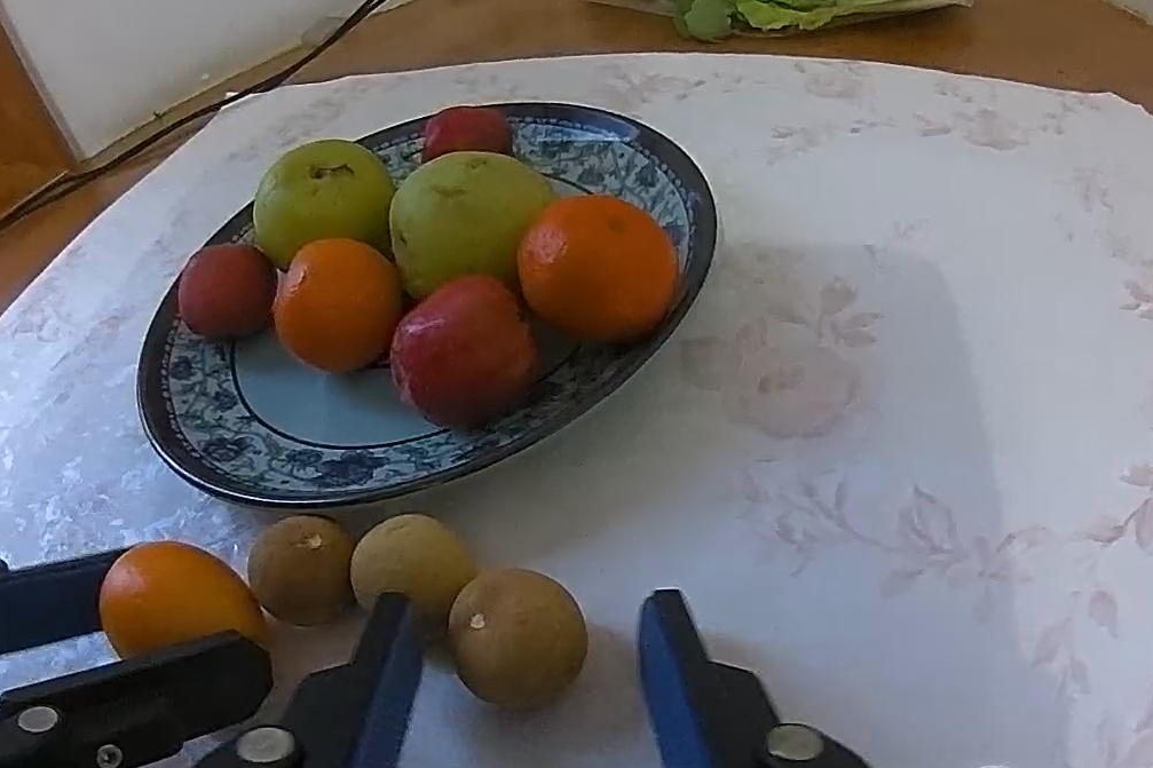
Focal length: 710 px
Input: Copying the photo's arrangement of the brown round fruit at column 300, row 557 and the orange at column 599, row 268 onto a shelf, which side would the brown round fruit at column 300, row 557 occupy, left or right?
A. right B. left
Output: B.
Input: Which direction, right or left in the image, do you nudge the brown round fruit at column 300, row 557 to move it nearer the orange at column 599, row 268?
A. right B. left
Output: A.
